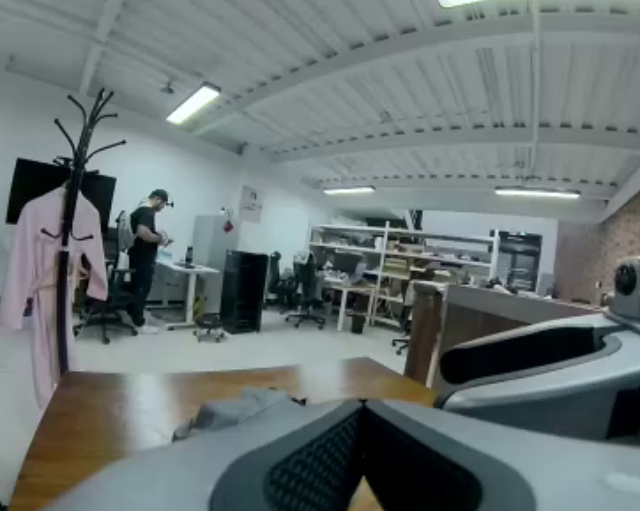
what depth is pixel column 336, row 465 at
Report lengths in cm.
7.9 cm

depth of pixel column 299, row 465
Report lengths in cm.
6.5 cm

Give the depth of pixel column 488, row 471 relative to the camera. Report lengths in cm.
4.5 cm

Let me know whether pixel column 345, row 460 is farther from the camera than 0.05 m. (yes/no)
yes

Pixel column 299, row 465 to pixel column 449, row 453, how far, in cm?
4.3 cm

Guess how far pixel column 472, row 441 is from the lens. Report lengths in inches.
2.3 in

